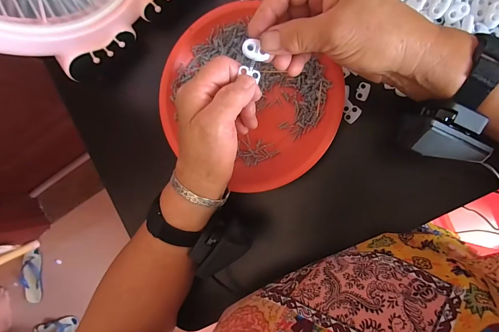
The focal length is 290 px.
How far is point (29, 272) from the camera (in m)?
1.309
